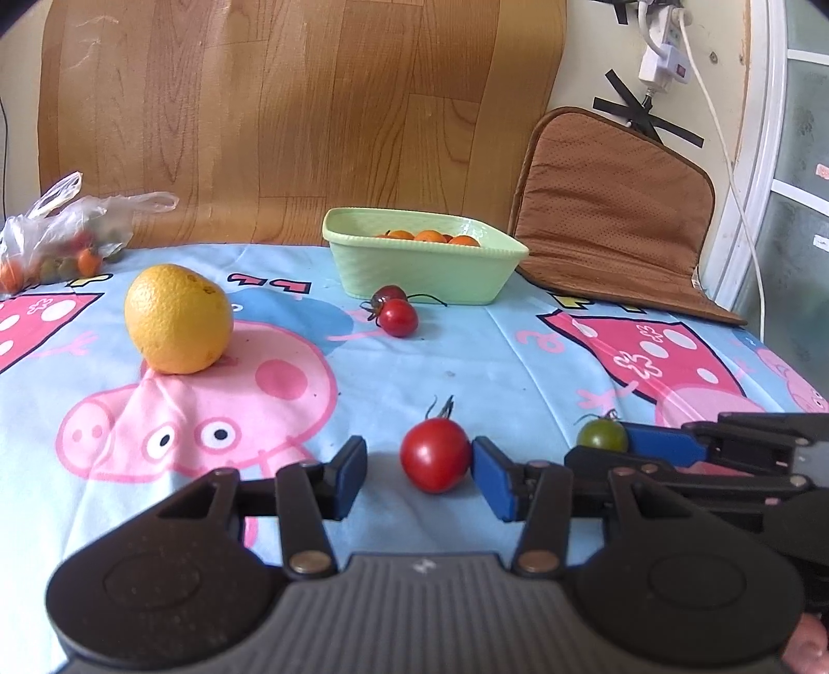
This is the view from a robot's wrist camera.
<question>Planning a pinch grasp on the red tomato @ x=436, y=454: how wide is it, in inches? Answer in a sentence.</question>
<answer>The physical width of the red tomato @ x=436, y=454 comes out to 1.1 in.</answer>
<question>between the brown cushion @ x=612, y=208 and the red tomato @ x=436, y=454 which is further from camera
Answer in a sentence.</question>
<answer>Of the brown cushion @ x=612, y=208 and the red tomato @ x=436, y=454, the one sitting further away is the brown cushion.</answer>
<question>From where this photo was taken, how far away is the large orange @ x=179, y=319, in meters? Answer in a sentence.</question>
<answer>The estimated depth of the large orange @ x=179, y=319 from the camera is 0.164 m.</answer>
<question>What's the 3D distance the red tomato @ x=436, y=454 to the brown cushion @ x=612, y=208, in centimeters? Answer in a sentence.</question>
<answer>The segment joining the red tomato @ x=436, y=454 and the brown cushion @ x=612, y=208 has a length of 50.1 cm.</answer>
